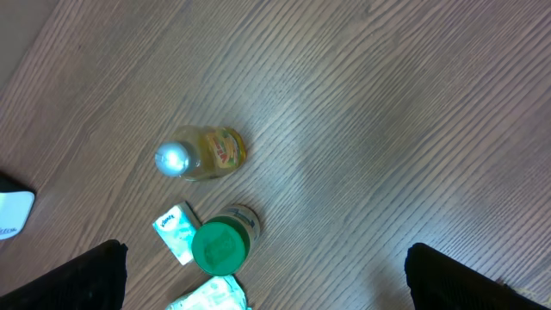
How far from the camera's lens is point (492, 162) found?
345 mm

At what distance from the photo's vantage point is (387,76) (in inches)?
14.14

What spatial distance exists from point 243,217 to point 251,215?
2.8cm

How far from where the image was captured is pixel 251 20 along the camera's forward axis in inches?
15.07

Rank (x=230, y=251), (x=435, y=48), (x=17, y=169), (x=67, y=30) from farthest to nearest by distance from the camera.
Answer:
(x=17, y=169)
(x=67, y=30)
(x=435, y=48)
(x=230, y=251)

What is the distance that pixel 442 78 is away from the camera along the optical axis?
34.9 centimetres

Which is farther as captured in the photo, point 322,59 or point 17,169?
point 17,169

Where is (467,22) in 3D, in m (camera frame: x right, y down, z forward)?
(0.240, -0.161, 0.340)

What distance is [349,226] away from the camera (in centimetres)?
38.0

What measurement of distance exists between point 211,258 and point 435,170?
301 millimetres

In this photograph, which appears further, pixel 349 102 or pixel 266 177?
pixel 266 177

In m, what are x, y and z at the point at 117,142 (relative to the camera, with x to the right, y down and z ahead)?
(-0.240, -0.017, 0.429)

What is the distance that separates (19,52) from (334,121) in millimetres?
503

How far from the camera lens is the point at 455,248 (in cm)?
35.9

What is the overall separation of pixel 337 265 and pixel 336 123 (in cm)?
19.6

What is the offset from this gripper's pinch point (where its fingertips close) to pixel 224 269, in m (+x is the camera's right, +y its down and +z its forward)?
(-0.057, 0.100, 0.230)

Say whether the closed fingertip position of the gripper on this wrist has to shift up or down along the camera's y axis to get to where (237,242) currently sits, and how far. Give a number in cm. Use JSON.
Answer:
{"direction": "down", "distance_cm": 6.7}

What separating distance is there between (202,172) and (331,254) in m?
0.222

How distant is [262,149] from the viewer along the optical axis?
39.3cm

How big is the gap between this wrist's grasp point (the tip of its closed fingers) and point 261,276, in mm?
344

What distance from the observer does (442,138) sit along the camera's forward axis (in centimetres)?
35.3

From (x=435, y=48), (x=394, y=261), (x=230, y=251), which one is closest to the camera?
(x=230, y=251)

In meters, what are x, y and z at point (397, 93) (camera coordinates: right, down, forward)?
(0.160, -0.078, 0.359)

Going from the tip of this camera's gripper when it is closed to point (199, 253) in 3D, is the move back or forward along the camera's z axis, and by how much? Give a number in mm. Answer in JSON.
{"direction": "forward", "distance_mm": 235}

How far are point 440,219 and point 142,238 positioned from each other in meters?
0.430

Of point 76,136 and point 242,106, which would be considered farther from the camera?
point 76,136

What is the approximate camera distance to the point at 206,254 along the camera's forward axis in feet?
1.076
